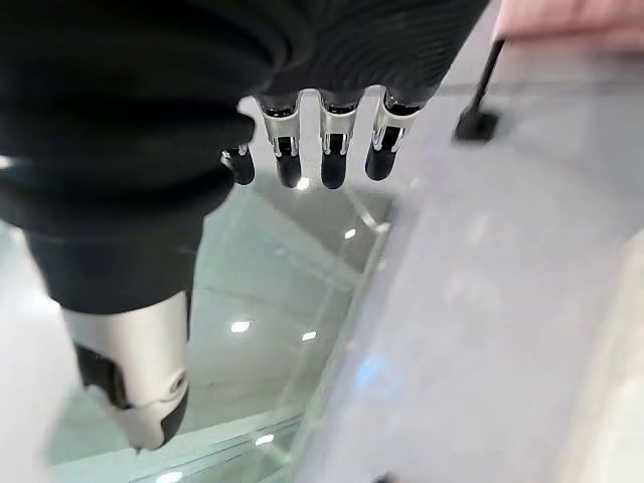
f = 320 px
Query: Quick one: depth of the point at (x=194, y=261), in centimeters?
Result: 8
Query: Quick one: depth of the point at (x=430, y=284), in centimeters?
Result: 54
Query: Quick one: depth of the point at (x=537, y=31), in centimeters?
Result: 49
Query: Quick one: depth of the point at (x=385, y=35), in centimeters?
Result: 7
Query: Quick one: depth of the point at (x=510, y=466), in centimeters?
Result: 41
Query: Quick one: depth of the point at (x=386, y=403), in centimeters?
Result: 51
